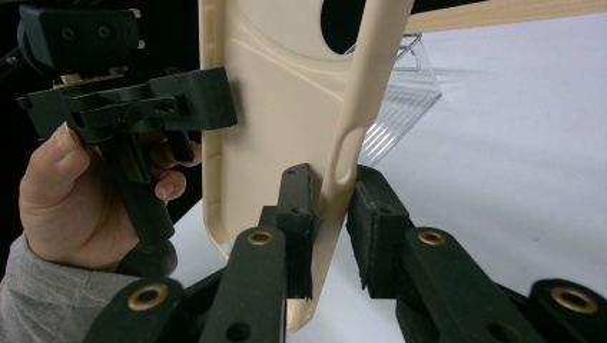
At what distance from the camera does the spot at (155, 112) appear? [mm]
Around 133mm.
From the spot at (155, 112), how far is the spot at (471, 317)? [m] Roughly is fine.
Roughly 0.13m in a straight line.
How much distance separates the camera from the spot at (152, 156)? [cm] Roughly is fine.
I'd estimate 21cm.
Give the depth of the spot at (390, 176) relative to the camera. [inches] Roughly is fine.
Close to 12in.
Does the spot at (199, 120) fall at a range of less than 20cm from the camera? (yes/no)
yes
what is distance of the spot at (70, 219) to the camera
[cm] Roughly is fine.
21cm.
